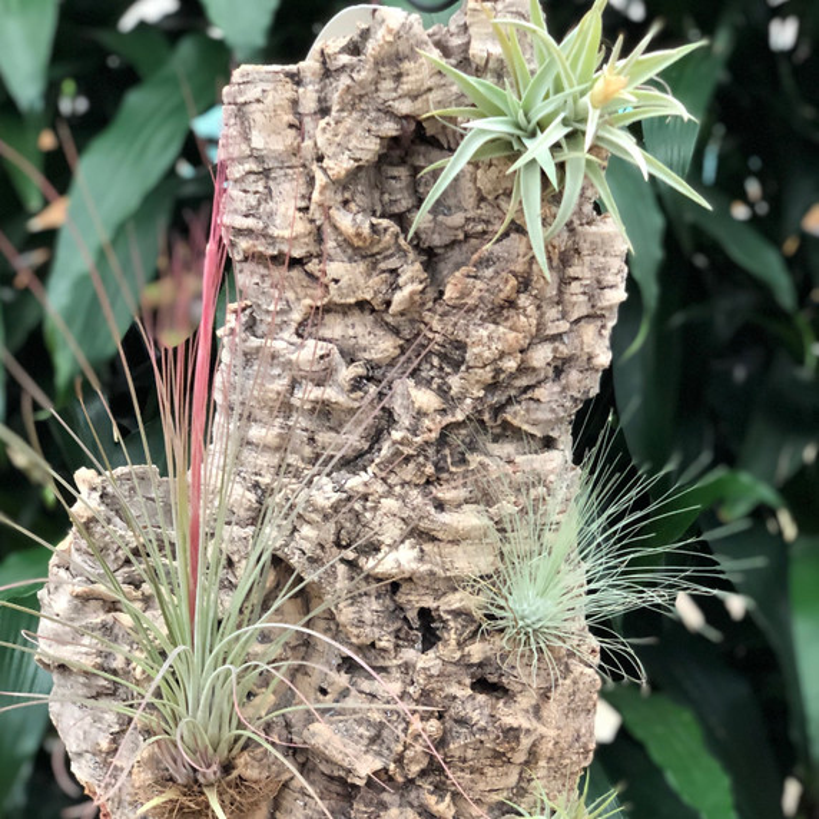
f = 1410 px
Depth estimate for the spiky leaf rosette seen at (583, 563), please.
a: 105.0 cm
b: 55.0 cm
b
The broad green leaf seen at (126, 176) is how far from the camera?
a: 83.1 cm
b: 125.7 cm
a
Is the spot at (189, 186) at a shallower depth than the pink flower spike seen at (205, 380)?
a: No
b: Yes
a
Estimate the camera's range to the spot at (750, 428).
a: 200.4 cm
b: 384.9 cm
c: 104.4 cm
c
Compute the depth of the spot at (513, 620) in camera coordinates.
a: 108.5 cm
b: 54.0 cm
b
Tell me the distance between the pink flower spike seen at (205, 380) and the spot at (750, 428).
a: 220.2 cm
b: 116.5 cm
c: 61.6 cm
c
Could you estimate how far the spot at (456, 500) is from the camera?
a: 54.1 cm
b: 84.6 cm
a
